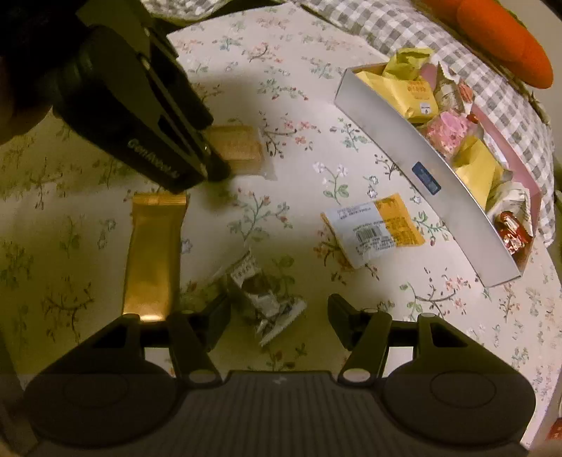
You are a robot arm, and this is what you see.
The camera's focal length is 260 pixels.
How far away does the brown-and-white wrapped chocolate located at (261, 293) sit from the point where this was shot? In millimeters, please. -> It's about 151 mm away.
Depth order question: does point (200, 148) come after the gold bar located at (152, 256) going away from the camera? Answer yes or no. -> No.
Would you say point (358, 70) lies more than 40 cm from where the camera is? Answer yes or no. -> No.
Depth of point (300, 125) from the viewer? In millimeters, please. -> 226 mm or so.
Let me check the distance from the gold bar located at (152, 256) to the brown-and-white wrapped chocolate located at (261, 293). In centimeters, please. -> About 7.3 cm, straight-line.
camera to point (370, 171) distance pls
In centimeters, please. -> It's 22.2 cm away.
